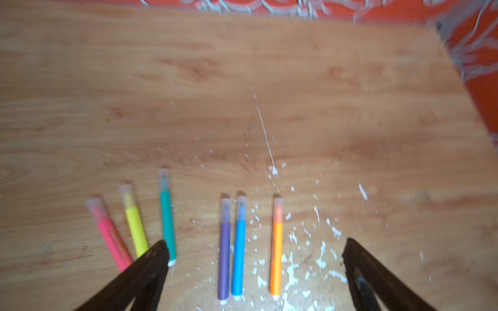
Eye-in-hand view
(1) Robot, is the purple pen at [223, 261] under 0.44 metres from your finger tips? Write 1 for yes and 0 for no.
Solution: 1
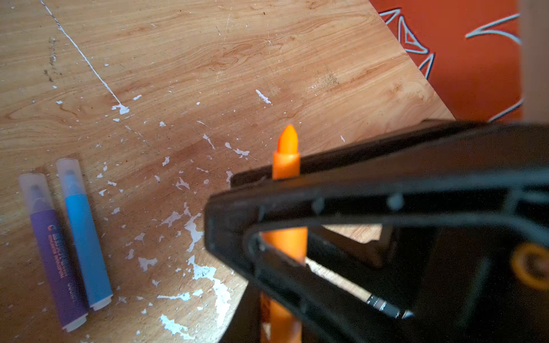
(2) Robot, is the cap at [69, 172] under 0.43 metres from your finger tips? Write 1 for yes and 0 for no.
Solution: 1
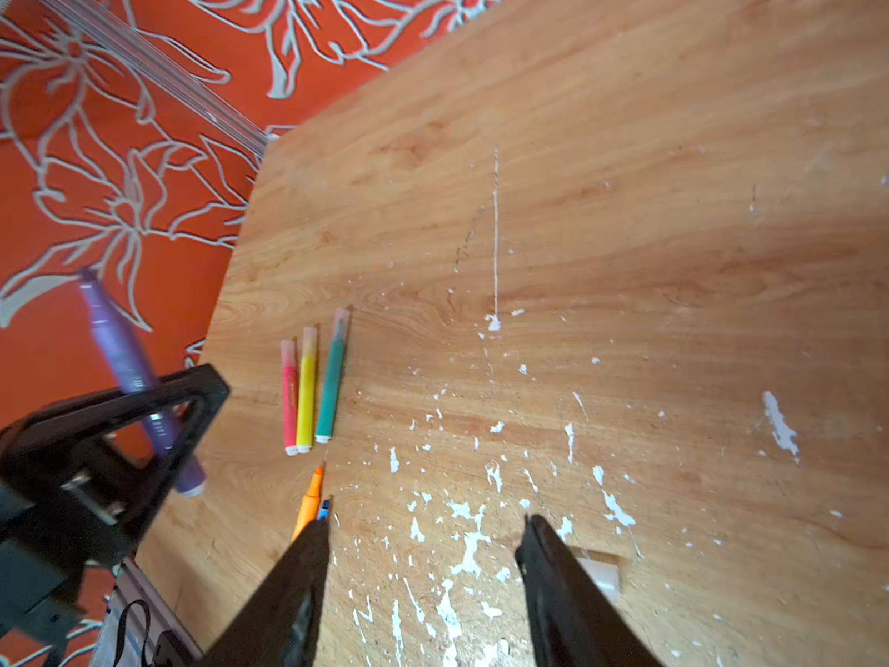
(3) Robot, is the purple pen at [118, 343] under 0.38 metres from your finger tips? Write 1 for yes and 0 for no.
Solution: 1
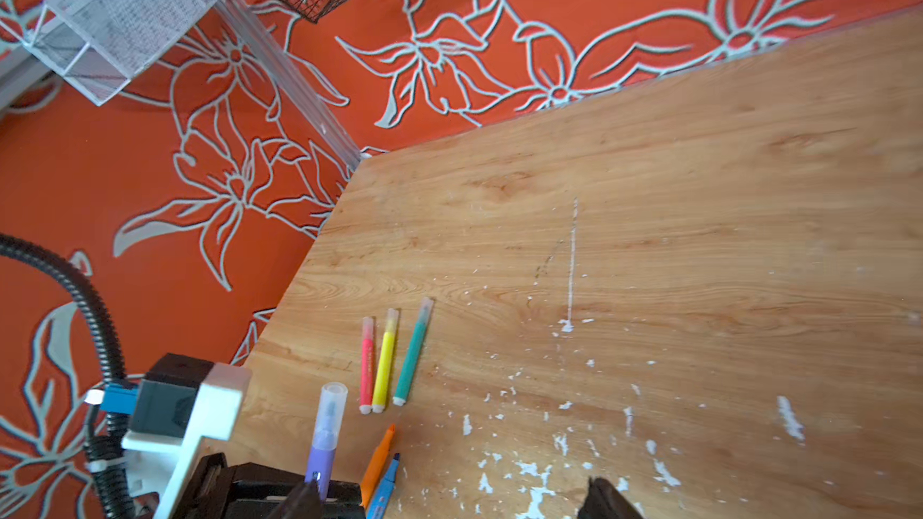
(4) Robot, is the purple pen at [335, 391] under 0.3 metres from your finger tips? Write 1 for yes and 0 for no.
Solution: 1
